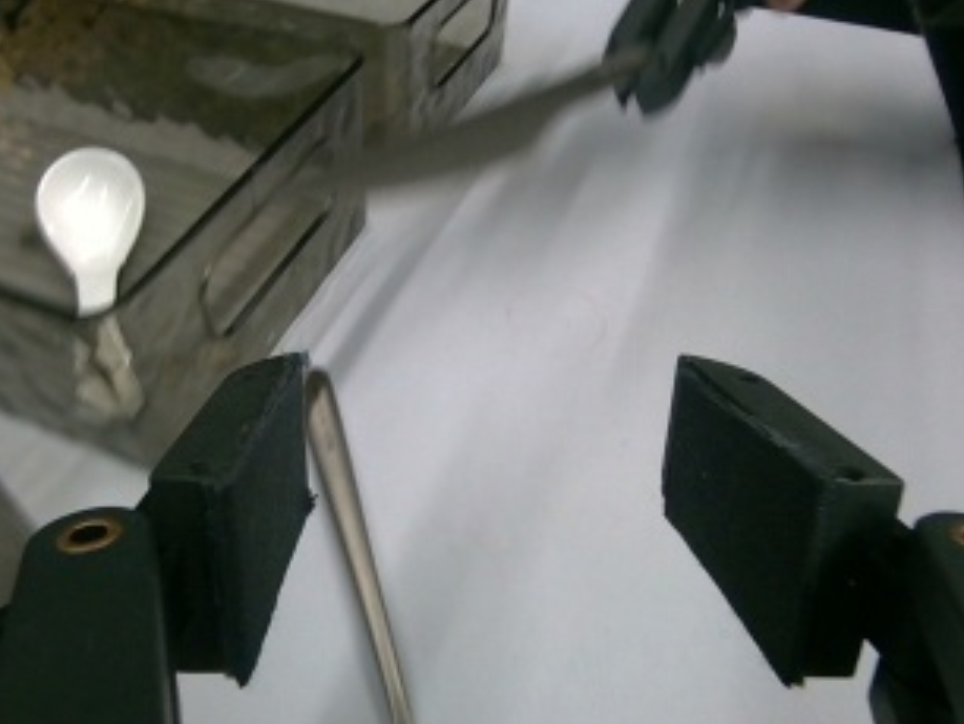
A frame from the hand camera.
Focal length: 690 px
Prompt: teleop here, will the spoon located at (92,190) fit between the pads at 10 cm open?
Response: yes

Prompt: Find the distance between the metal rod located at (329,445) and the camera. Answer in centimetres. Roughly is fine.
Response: 23 cm

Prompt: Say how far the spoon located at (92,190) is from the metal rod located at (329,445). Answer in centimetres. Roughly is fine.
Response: 16 cm

